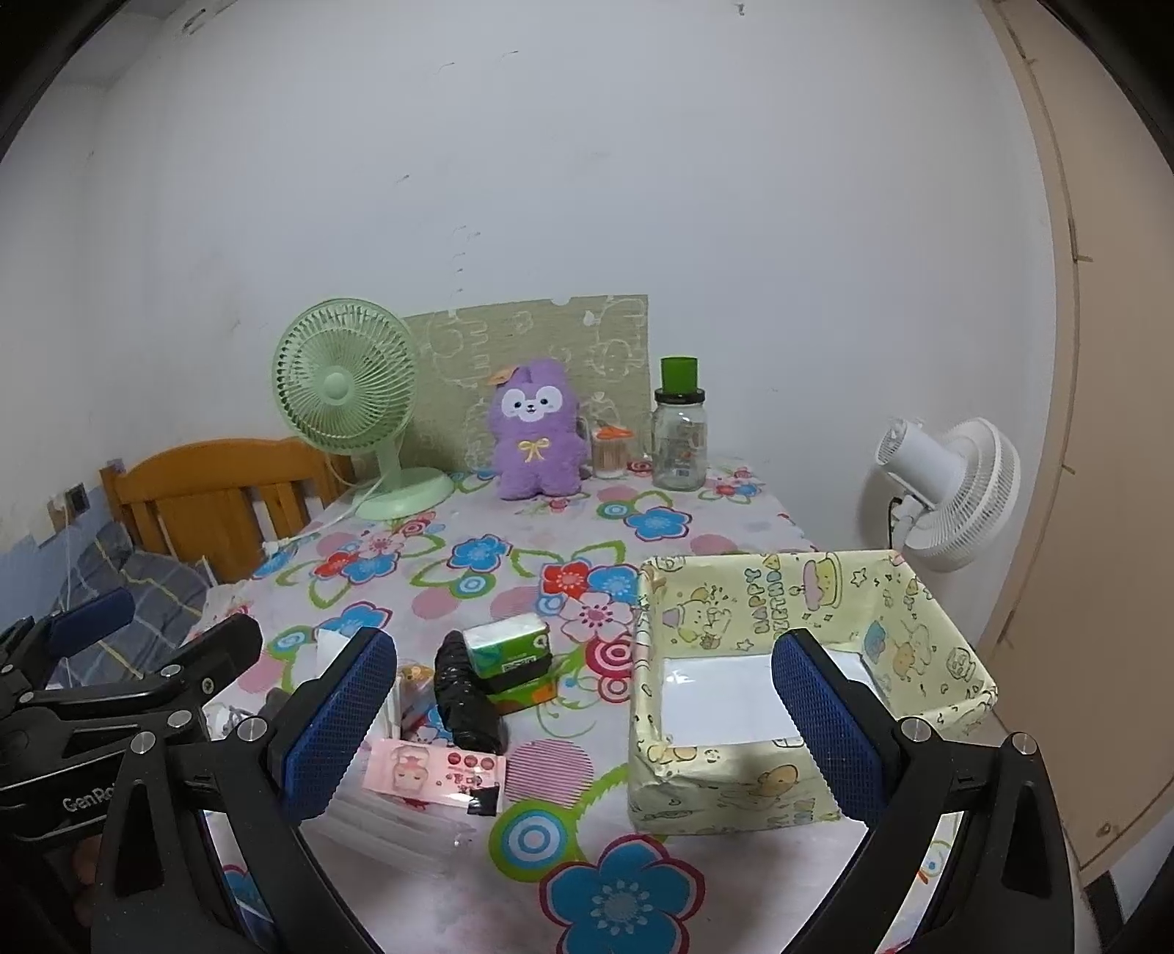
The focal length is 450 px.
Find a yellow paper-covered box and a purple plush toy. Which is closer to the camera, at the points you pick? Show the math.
Yellow paper-covered box: at (862, 601), depth ≈ 28.8 cm
Purple plush toy: at (540, 452), depth ≈ 63.8 cm
Comparison: 28.8 < 63.8
Closer: yellow paper-covered box
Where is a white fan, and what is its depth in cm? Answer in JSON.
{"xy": [960, 478], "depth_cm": 56.5}
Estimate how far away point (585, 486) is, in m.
0.685
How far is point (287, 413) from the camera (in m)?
0.527
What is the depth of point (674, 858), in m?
0.190
